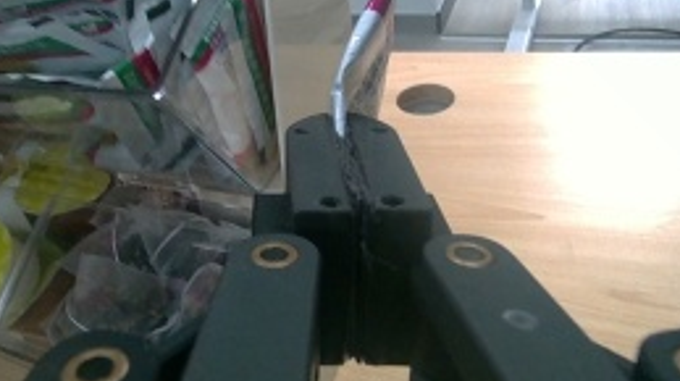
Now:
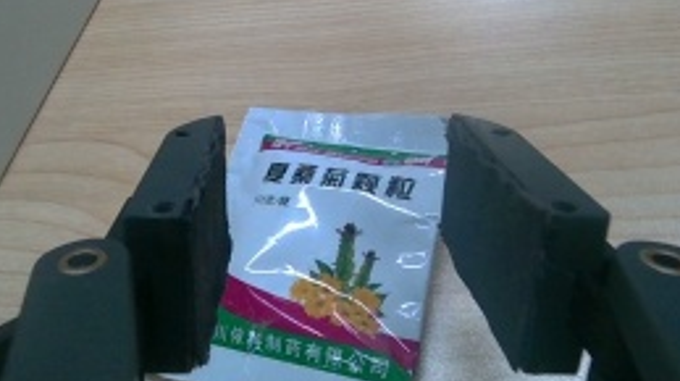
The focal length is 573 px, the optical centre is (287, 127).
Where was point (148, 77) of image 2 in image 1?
hidden
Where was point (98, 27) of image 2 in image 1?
hidden
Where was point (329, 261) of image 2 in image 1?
out of view
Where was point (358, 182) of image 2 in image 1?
out of view
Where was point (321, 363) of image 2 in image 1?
out of view
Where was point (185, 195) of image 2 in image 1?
on the gripper
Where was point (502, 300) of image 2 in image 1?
on the gripper
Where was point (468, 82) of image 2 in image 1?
out of view
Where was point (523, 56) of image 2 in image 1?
out of view
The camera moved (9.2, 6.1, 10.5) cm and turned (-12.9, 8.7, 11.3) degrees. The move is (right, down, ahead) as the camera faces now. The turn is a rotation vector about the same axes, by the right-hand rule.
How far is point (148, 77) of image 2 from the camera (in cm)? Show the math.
Same point in image 1: hidden, so can't triangulate
Depth by eye ~ 21.8 cm
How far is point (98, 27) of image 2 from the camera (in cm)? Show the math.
Same point in image 1: hidden, so can't triangulate
Depth by eye ~ 24.8 cm
